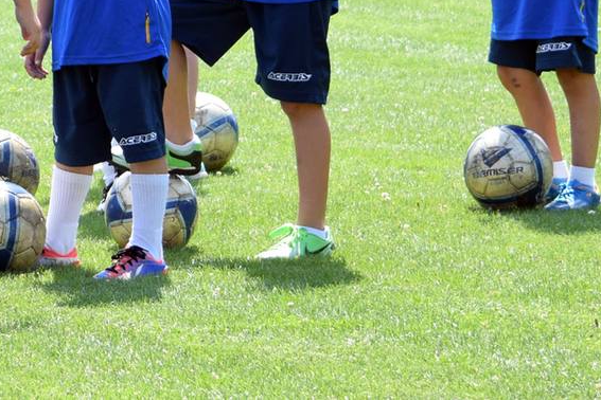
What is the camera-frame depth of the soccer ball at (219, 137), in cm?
1390.6
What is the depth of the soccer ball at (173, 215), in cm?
1166.4
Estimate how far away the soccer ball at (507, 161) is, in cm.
1231.2
